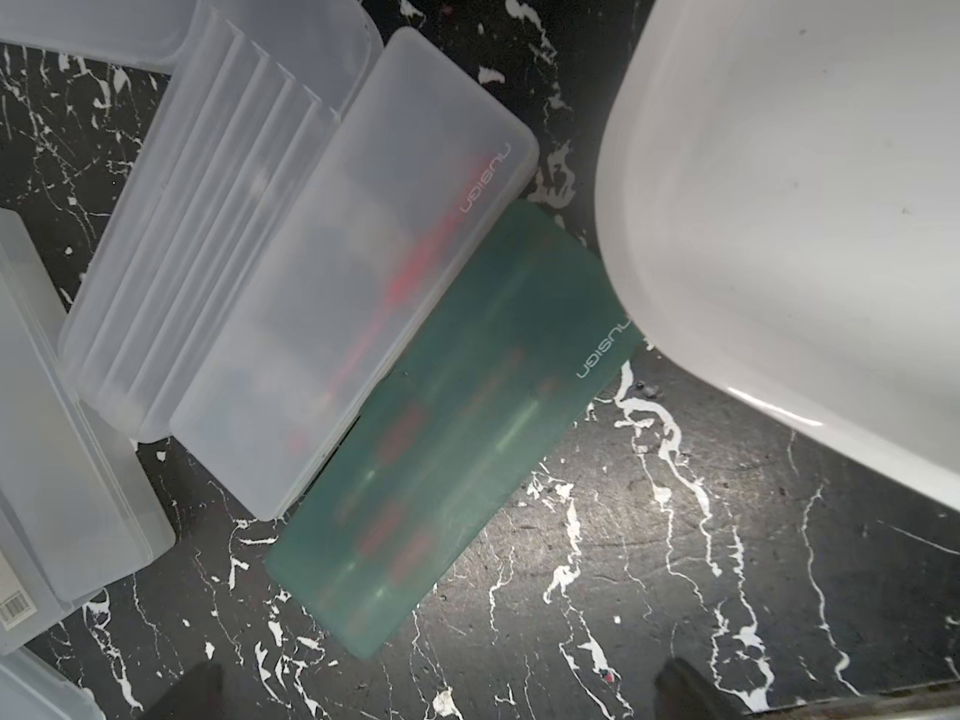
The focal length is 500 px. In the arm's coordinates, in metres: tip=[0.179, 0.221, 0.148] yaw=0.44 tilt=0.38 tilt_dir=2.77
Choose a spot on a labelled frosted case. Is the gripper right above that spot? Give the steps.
Labelled frosted case: pixel (430, 156)
Going straight down, the gripper lands at: (525, 462)
Offset right in the image ~ -0.041 m
Offset up in the image ~ 0.115 m
Image right, in the arm's axes = (cos(yaw), sin(yaw)) = (cos(0.44), sin(0.44)) = (0.905, 0.426)
Image up, in the arm's axes = (-sin(yaw), cos(yaw)) = (-0.426, 0.905)
Move = offset right * image right + offset up * image up = -0.041 * (0.905, 0.426) + 0.115 * (-0.426, 0.905) = (-0.086, 0.087) m
Goal = tip + move = (0.179, 0.221) + (-0.086, 0.087) = (0.093, 0.308) m
Distance to move = sqrt((-0.086)**2 + 0.087**2) = 0.122 m
Lined up (within 0.02 m)? 0.122 >= 0.02, so no
